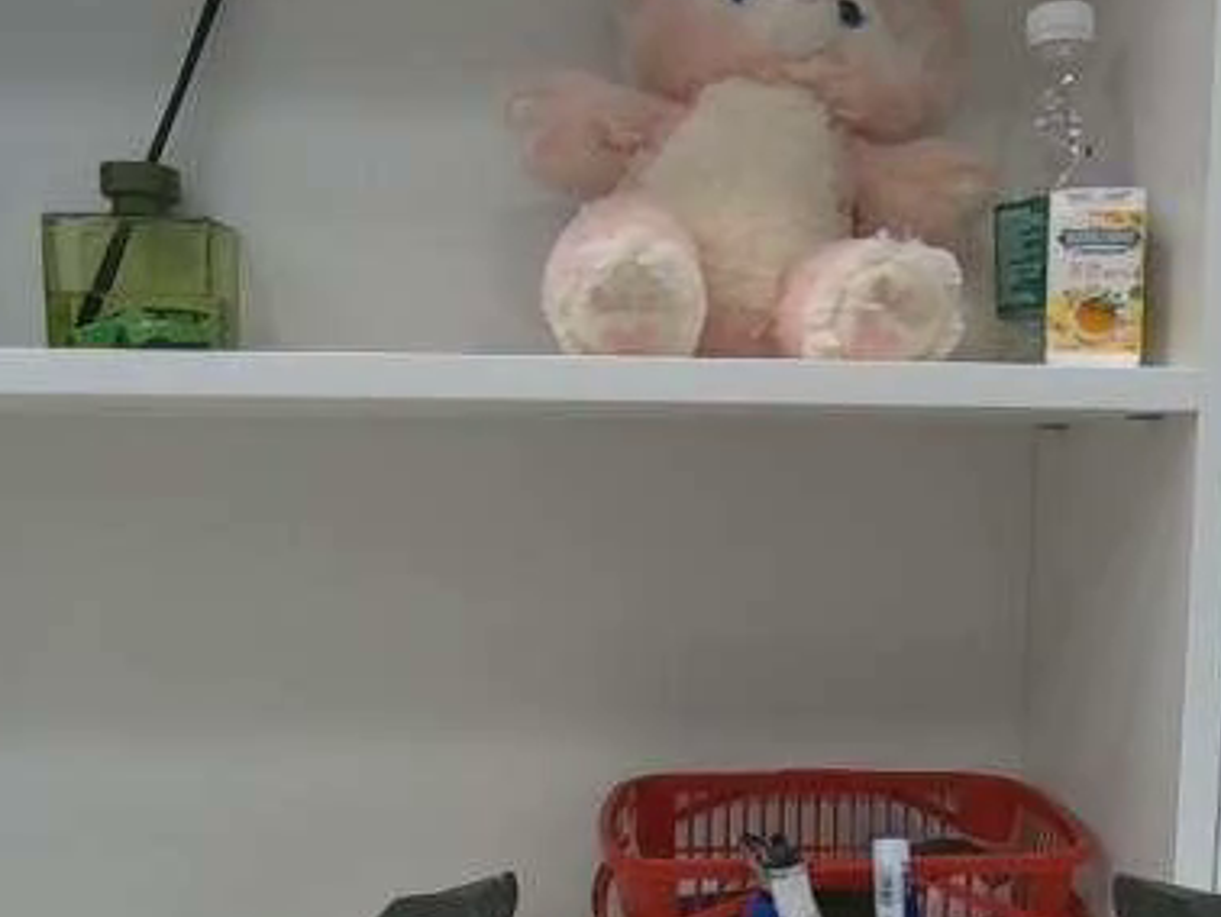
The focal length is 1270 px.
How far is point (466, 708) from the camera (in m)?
0.760
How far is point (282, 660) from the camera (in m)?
0.749
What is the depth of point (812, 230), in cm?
61.9
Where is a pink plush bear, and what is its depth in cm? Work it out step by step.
Position in the image: (776, 211)
Endpoints: (514, 120), (931, 127)
Apparent size = √((931 - 514)² + (127 - 120)²) = 417 px
Physical size ≈ 22.1 cm
Depth = focal length · physical size / apparent size = 1270 · 22.1 / 417 = 67.3 cm
